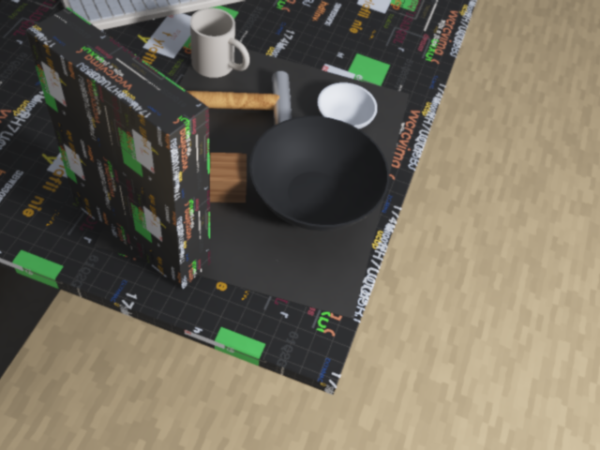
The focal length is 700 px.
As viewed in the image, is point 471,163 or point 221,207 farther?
point 471,163

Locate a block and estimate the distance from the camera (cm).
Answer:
(228, 177), 95.9 cm

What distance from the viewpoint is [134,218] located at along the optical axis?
2.819 feet

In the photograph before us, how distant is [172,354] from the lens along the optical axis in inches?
70.46

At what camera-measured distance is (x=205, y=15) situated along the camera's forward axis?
1103mm

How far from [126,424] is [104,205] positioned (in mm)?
943

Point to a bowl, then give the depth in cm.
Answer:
(319,172), 103.7 cm

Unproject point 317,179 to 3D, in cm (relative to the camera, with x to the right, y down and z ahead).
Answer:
(2.6, -6.7, 103.0)

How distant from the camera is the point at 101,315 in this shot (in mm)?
1831

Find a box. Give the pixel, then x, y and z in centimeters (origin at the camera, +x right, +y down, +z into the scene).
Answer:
[127,143], at (-17.8, -8.4, 73.4)

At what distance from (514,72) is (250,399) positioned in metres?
1.548

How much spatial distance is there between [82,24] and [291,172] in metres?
0.386

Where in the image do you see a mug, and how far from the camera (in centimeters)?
(215, 50), 108.2 centimeters

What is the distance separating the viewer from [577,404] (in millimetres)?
1817

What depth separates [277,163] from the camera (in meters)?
1.019

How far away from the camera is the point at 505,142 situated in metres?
2.317

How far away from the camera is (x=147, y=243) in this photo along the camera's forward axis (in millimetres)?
884

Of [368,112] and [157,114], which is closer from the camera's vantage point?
[157,114]

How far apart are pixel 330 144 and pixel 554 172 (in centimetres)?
146.4

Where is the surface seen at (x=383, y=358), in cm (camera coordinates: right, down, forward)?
(22.2, 35.3, 183.9)

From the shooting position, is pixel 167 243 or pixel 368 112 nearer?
pixel 167 243
